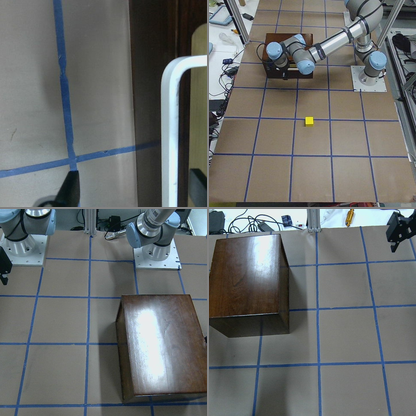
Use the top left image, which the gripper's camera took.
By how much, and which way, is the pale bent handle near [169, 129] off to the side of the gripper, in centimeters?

2.5 cm to the right

